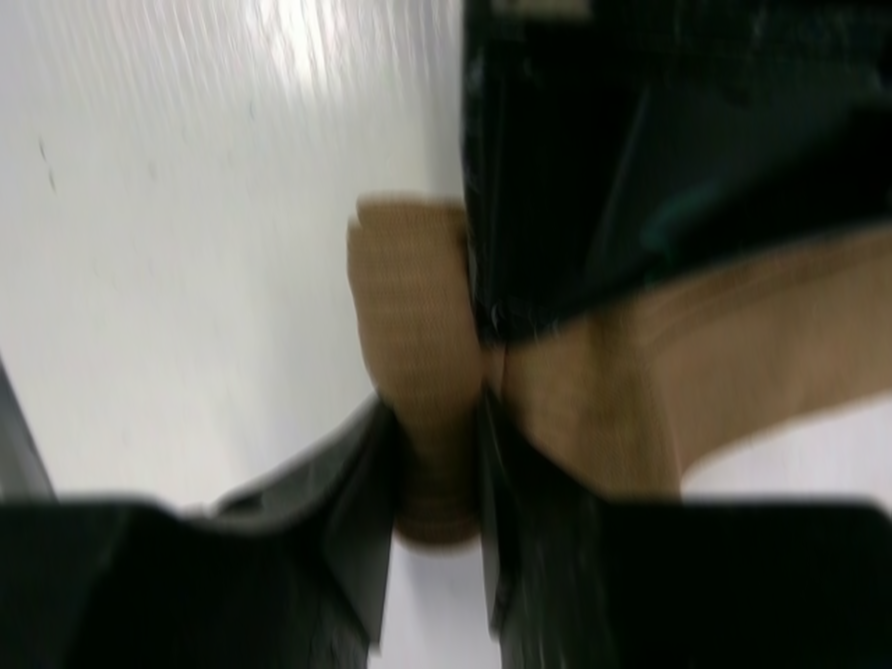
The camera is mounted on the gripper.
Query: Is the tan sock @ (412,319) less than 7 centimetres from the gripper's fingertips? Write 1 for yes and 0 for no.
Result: 1
